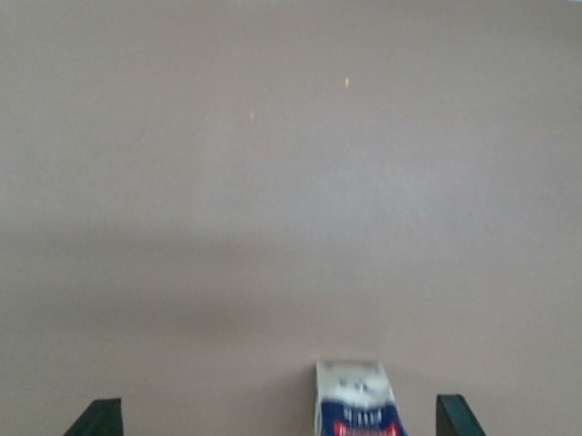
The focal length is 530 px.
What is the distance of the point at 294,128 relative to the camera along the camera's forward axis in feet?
1.99

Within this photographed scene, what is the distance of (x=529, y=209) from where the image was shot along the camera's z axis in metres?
0.61

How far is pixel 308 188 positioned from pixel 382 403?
245mm

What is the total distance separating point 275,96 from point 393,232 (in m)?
0.21

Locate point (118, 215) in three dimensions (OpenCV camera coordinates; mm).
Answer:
(-193, -2, 605)

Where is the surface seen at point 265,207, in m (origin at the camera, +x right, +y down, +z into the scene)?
(-0.028, -0.012, 0.606)

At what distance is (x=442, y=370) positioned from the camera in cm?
60.8

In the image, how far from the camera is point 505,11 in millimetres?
606

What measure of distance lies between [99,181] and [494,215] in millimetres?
453

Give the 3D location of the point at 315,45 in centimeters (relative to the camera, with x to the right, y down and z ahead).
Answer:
(2.8, -19.7, 60.5)

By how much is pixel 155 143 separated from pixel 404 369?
1.258 ft

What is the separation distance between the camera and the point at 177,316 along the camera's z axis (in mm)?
606

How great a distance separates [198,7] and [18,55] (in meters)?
0.21

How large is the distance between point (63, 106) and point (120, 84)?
0.07 meters

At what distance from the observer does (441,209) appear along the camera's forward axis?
1.991 feet

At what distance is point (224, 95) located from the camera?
1.983 ft

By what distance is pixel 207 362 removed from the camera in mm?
606

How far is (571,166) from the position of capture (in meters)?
0.61
